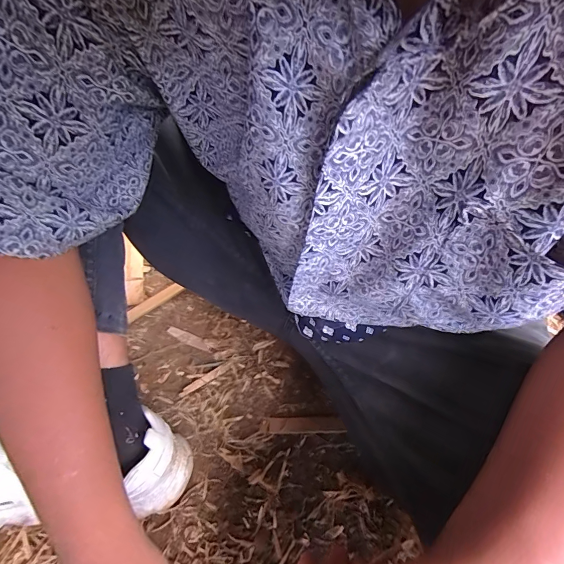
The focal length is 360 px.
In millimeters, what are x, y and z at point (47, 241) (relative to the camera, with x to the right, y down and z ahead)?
(-148, -25, 226)

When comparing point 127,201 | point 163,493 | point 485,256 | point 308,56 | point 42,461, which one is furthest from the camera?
point 163,493

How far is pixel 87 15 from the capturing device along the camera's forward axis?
0.576ft

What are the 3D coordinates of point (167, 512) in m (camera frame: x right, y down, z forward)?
(-0.115, 0.231, 0.360)

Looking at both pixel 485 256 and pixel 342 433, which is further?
pixel 342 433

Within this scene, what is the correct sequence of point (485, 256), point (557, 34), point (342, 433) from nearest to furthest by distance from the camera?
point (557, 34)
point (485, 256)
point (342, 433)

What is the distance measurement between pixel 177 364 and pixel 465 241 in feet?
1.36

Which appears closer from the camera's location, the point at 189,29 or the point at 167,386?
the point at 189,29

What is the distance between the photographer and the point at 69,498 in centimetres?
22.7

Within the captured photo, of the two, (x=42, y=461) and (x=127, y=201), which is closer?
(x=42, y=461)

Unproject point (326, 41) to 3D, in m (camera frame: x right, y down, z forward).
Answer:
(0.021, -0.110, 0.165)

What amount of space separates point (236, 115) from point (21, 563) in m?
0.41

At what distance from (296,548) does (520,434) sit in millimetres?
249

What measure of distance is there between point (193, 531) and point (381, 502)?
0.20 metres

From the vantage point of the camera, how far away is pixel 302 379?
1.606 feet

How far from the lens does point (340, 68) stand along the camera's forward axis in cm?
16.7

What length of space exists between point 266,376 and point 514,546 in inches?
13.38

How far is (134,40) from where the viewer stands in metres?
0.19

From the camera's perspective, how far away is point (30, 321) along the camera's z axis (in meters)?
0.22

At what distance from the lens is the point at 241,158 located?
228 millimetres

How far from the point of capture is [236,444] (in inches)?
16.66

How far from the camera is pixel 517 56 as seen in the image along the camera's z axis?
14.8 centimetres

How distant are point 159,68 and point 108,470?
0.26 meters
